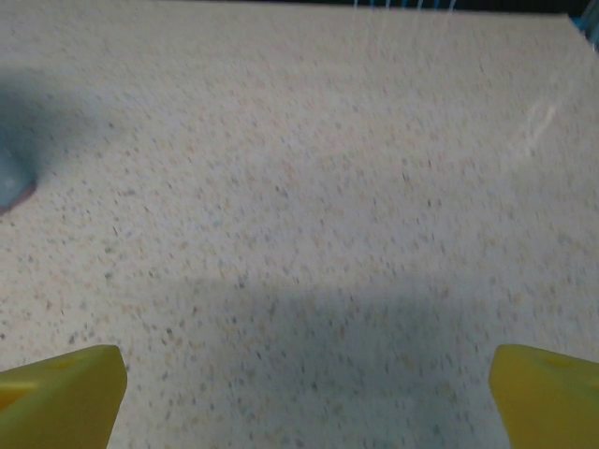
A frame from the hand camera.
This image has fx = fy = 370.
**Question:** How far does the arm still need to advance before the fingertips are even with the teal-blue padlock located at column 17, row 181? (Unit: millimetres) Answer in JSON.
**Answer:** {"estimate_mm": 151}

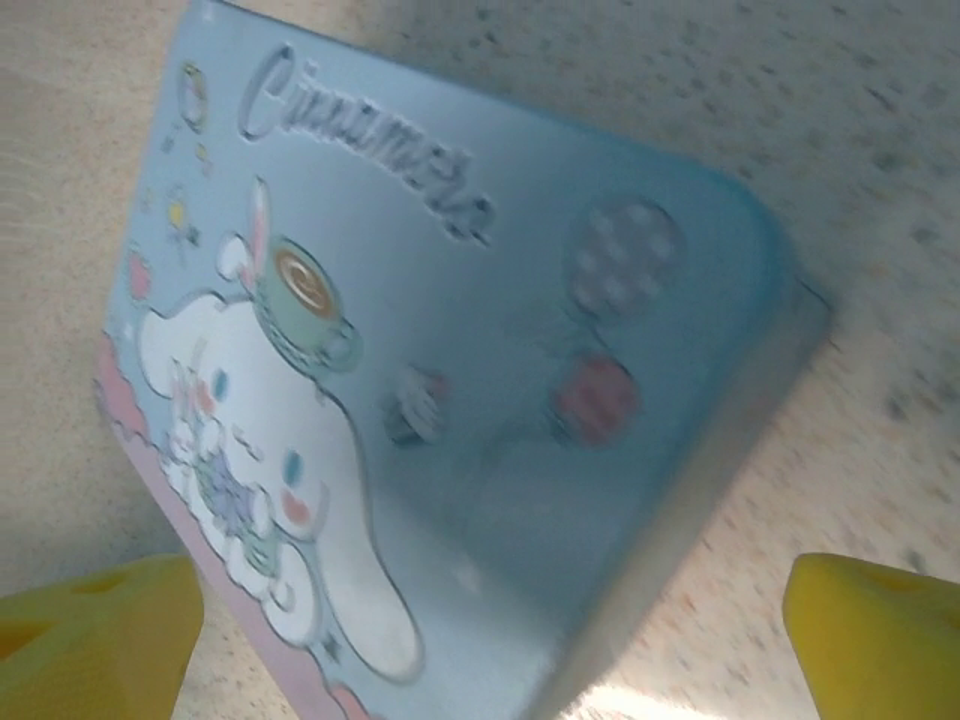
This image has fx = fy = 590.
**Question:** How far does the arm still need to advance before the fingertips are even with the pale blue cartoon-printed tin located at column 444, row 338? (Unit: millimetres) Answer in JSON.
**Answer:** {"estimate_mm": 24}

